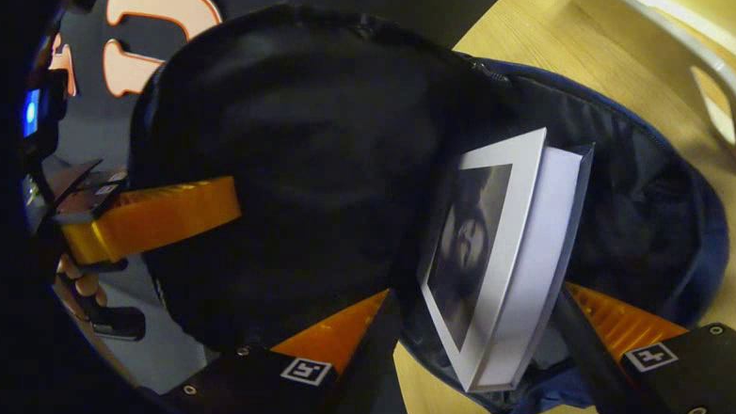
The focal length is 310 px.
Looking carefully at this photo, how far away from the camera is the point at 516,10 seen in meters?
0.305

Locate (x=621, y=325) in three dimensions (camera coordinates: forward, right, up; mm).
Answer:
(76, 87, -57)

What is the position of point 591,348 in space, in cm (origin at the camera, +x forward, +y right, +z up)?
(7.3, 6.9, -6.1)

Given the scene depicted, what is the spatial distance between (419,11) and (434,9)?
0.084 feet

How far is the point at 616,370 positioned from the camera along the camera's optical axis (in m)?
0.055

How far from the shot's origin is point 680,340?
0.047 metres

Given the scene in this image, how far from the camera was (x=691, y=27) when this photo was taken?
0.091 metres

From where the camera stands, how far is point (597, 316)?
0.089m

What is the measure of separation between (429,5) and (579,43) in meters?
0.249

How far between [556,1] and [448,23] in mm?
204

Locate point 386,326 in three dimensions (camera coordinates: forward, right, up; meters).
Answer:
(0.130, 0.005, -0.062)

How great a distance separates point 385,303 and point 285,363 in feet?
0.230

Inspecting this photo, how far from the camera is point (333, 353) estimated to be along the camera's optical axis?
0.096 metres

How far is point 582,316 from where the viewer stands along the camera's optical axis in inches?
3.64

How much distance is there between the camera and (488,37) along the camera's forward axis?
1.183ft

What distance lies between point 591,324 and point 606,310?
1.2cm

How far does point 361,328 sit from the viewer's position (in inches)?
4.55
